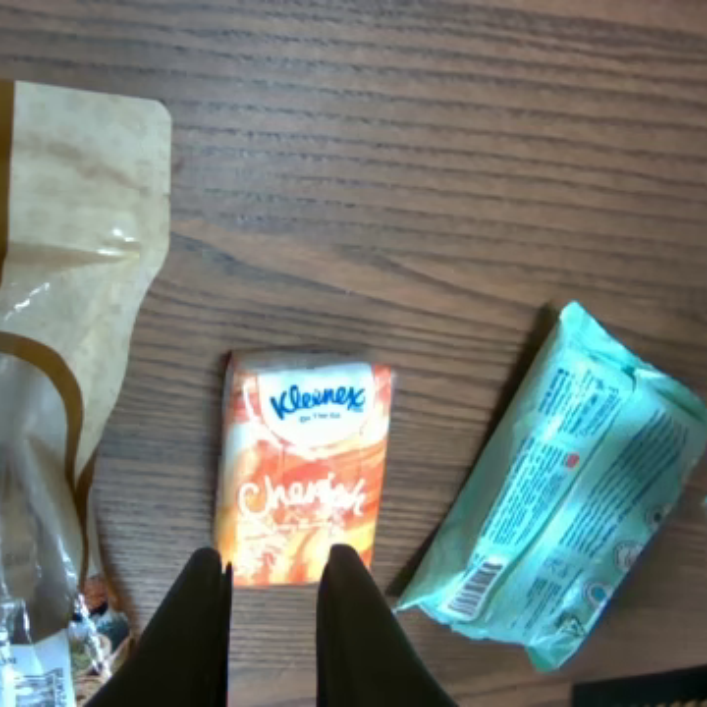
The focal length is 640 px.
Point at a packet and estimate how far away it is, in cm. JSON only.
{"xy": [586, 462], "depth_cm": 22.9}
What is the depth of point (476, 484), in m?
0.24
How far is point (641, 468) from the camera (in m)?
0.23
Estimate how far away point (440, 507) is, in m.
0.25
